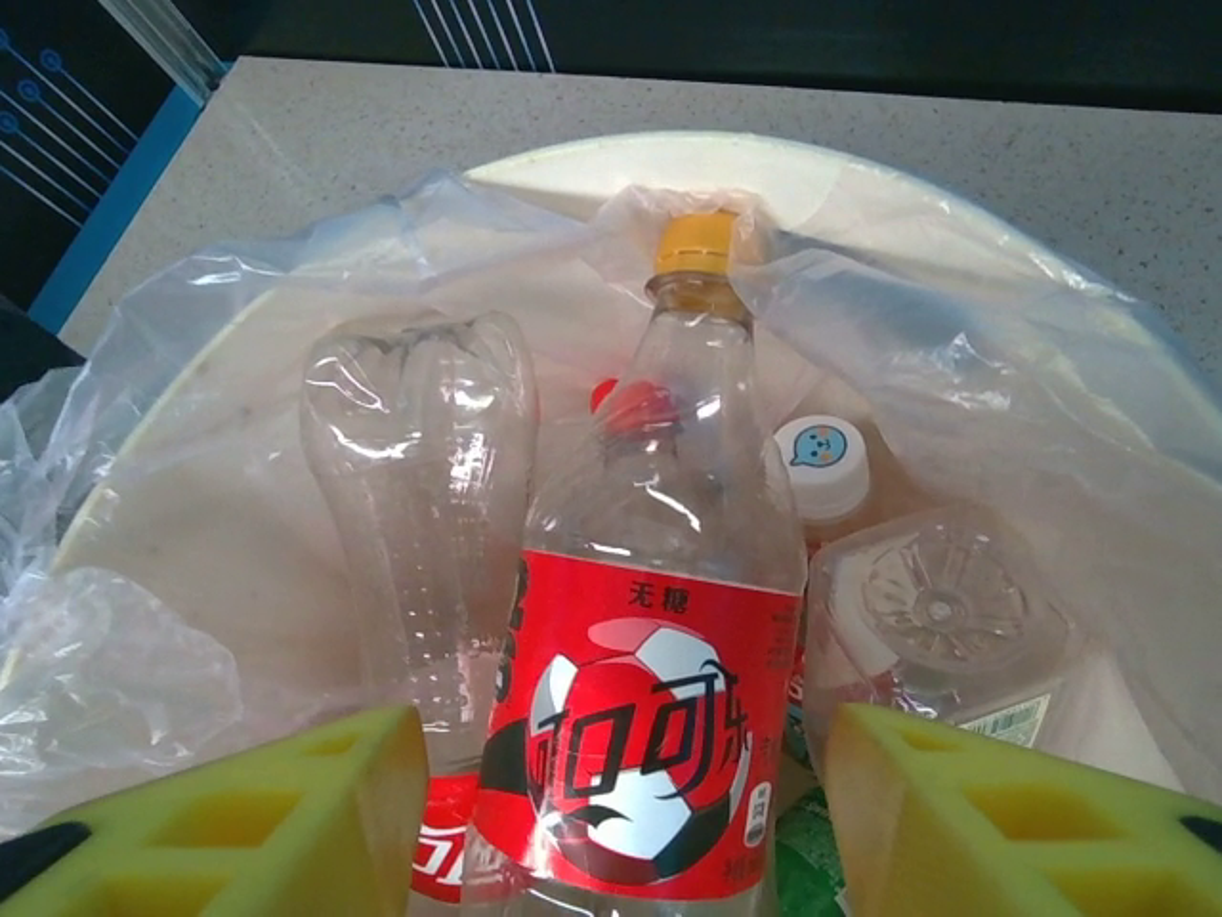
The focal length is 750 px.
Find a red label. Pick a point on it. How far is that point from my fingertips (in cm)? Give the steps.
Where the fingertips would meet: pixel (624, 743), depth ≈ 9.3 cm
Red label: pixel (634, 753), depth ≈ 14.7 cm
Forward = object depth − fingertip depth = 14.7 − 9.3 = 5.4 cm
Right of the fingertips ≈ 0.3 cm
Down from the fingertips ≈ 2.2 cm
Distance = √(forward² + right² + down²) = √(5.4² + 0.3² + 2.2²) = 5.8 cm
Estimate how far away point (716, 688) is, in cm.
15.2
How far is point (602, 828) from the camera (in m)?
0.15
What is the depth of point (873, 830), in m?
0.08
